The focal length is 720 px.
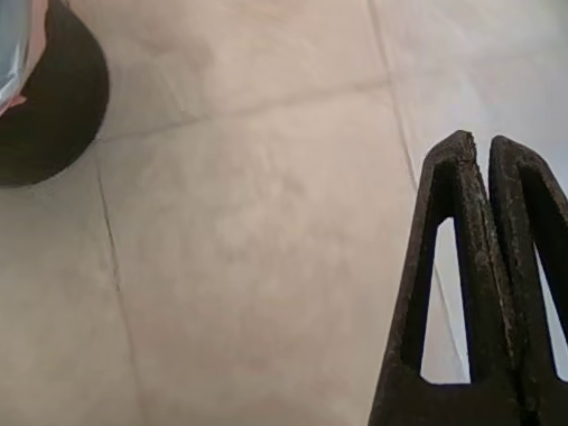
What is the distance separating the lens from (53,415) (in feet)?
2.41

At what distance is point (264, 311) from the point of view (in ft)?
2.36

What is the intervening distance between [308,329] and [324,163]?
6.42 inches

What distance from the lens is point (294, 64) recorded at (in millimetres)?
739

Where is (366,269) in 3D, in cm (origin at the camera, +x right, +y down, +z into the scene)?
(8.2, 5.5, 70.7)

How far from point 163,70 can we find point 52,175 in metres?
0.15

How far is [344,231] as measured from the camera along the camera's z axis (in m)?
0.71

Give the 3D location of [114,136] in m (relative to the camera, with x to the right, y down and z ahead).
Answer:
(-0.163, -0.077, 0.759)

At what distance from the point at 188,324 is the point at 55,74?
25.7 centimetres

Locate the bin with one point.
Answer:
[45,108]

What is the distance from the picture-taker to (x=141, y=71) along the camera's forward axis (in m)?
0.76

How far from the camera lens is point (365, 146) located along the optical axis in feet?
2.36

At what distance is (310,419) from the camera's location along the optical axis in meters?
0.70

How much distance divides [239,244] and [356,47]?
0.755 feet

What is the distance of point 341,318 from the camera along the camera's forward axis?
706 millimetres
